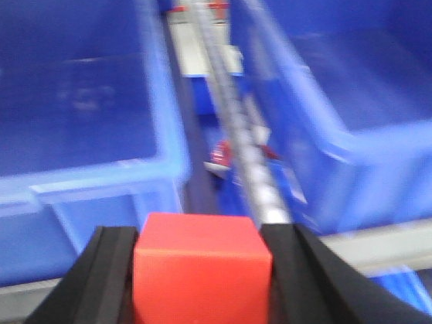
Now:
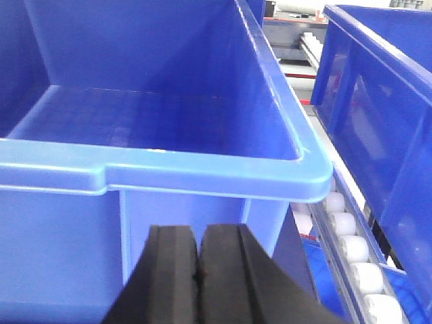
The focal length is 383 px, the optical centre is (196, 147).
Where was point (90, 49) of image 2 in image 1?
[17, 33]
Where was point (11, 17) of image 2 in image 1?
out of view
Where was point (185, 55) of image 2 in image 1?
[105, 21]
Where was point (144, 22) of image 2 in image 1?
[59, 0]
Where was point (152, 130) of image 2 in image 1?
[89, 100]
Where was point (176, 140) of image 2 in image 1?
[110, 106]
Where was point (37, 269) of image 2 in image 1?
[8, 247]
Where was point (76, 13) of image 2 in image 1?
out of view
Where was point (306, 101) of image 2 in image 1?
hidden
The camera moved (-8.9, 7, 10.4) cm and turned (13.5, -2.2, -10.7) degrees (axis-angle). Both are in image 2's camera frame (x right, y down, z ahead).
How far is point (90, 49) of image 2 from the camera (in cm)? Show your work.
Match in image 1: (17, 33)
Lens distortion: small
Corrected for the turn = (17, 33) rotated by (-13.5, 2.2, 10.7) degrees = (57, 99)
Parallax in y = 99 - 49 = 50 px
Pixels from centre = 99 - 147 = -48 px
Depth = (focal length · move down - pixels from centre · move ahead) / parallax = (383 · 7 - (-48) · 10.4) / 50 = (2681 - (-499.2)) / 50 = 3180.2 / 50 = 63.6 cm
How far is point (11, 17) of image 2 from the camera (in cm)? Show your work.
Match in image 1: out of view, so can't triangulate
Estimated depth ≈ 54.7 cm
